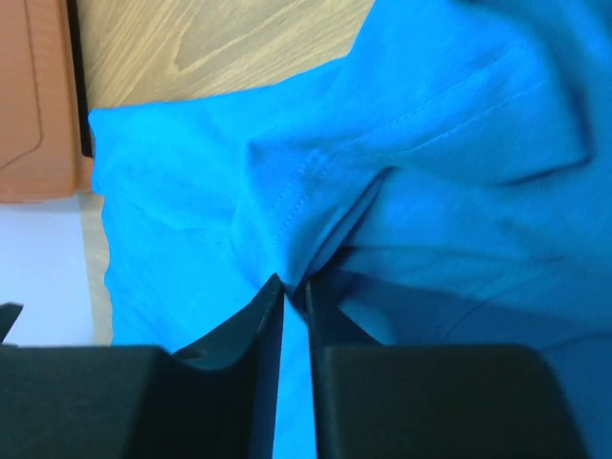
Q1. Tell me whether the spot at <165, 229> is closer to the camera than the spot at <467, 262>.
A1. no

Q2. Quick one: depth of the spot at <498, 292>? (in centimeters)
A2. Its depth is about 10.7 cm.

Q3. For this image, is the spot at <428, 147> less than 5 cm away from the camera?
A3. no

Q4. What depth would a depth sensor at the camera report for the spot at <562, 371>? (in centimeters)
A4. 9.6 cm or so.

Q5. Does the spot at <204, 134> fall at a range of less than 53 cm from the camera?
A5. yes

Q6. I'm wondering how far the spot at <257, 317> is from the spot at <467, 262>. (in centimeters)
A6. roughly 6.4 cm

